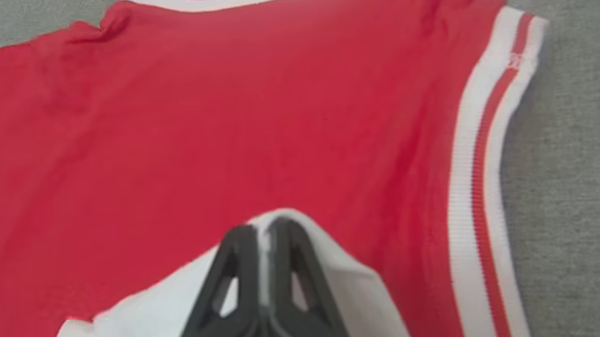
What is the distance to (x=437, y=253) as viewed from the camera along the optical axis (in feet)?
0.516

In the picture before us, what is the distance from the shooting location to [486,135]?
16.4 cm

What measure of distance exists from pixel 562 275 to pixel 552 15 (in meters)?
0.088

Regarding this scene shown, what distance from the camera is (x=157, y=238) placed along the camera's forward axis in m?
0.217

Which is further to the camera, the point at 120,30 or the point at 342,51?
the point at 120,30

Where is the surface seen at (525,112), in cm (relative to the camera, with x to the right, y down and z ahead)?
(6.9, -1.7, 18.0)

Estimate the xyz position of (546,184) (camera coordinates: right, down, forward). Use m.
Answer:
(0.070, 0.004, 0.167)

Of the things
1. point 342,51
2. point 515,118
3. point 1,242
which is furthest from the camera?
point 1,242

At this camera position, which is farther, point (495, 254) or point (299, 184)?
point (299, 184)

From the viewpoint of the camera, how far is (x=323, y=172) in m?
0.195

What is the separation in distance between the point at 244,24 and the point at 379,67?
0.072 m

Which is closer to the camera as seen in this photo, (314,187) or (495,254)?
(495,254)

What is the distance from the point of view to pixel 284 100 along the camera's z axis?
218 millimetres

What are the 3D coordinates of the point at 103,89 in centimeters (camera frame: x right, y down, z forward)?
(-9.6, -3.9, 27.1)

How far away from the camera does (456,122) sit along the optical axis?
17.0cm

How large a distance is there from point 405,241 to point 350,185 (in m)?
0.028

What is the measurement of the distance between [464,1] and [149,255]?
14.6 centimetres

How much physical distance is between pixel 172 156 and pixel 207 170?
0.071 feet

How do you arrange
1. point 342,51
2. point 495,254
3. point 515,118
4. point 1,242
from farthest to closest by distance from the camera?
point 1,242 → point 342,51 → point 515,118 → point 495,254

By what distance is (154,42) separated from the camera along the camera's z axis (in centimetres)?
26.9

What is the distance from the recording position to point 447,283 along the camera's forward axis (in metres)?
0.153

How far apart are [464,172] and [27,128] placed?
228 millimetres

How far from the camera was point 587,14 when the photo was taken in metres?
0.186
